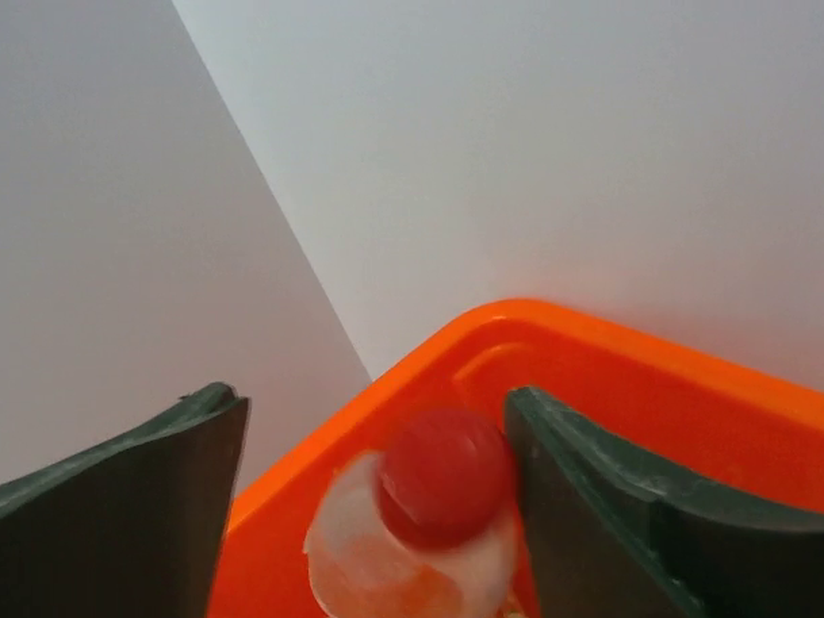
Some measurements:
Prompt: How long is a straight line from the fingertips to the bin at (x=769, y=436)?
Response: approx. 7.6 inches

Prompt: From the camera, how far is the bottle at (x=414, y=530)?
Response: approx. 5.2 inches

Prompt: What lateral offset separates the bottle at (x=414, y=530) from the gripper's fingertips?
Response: 0.4 inches to the right

